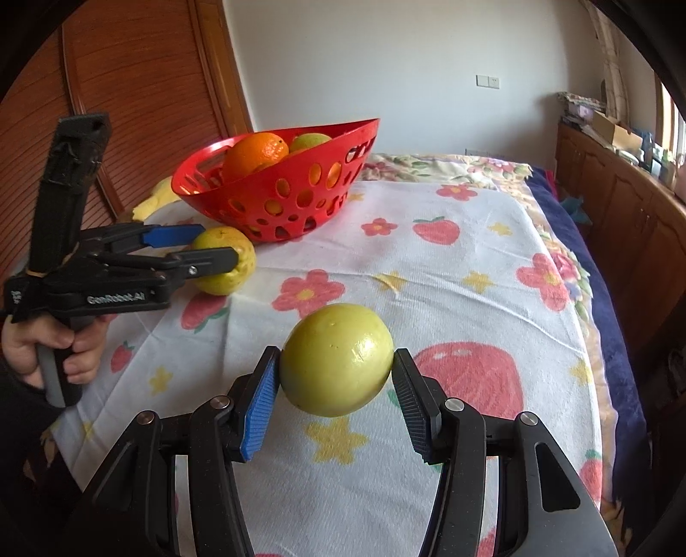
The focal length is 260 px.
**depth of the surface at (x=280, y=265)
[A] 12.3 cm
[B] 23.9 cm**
[B]

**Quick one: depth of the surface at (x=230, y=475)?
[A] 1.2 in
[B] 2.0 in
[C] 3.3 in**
[B]

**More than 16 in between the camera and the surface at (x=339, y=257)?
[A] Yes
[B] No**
[B]

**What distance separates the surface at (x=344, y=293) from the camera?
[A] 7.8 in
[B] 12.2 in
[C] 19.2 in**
[A]

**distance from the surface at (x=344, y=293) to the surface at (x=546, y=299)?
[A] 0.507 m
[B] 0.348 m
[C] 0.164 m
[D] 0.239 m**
[C]

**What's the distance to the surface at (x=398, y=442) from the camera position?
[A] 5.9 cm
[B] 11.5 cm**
[B]

